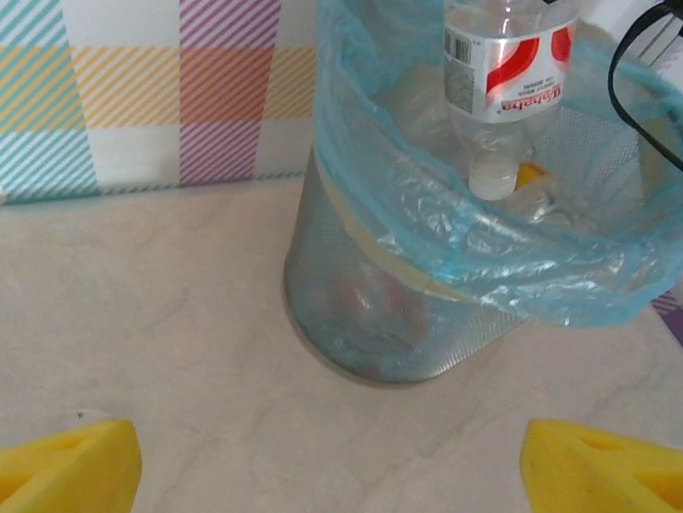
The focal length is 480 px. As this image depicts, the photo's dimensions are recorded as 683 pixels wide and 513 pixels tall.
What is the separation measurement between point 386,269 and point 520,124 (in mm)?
116

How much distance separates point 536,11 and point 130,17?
31.1 centimetres

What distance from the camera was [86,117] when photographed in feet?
1.448

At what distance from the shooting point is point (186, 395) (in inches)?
16.44

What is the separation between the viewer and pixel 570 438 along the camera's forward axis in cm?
8.0

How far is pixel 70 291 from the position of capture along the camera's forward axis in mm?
440

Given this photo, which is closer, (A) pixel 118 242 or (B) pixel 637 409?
(A) pixel 118 242

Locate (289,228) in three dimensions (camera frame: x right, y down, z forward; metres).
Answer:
(-0.059, -0.031, 0.551)

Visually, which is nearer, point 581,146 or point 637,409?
point 581,146

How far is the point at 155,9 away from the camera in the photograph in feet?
1.261

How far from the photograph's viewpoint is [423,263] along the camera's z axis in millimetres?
266

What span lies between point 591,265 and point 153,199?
1.446 feet

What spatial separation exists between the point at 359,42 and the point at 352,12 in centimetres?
3.8

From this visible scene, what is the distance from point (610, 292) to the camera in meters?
0.242

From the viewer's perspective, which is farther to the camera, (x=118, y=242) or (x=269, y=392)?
(x=118, y=242)

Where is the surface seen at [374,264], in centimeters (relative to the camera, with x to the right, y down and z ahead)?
(2.1, 0.5, 31.2)

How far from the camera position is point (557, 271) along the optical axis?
0.238 metres
